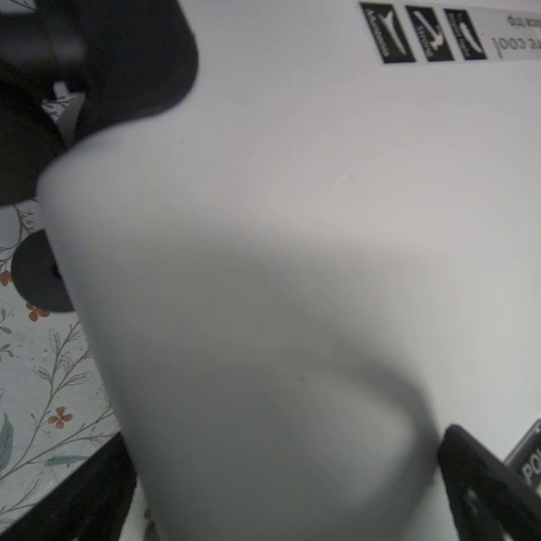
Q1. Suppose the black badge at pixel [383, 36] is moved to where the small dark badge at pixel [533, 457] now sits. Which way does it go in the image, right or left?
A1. Right

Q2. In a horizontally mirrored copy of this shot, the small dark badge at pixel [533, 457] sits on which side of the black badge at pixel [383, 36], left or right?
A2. Left

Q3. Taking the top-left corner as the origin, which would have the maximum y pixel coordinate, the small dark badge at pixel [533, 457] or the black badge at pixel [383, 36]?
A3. The small dark badge

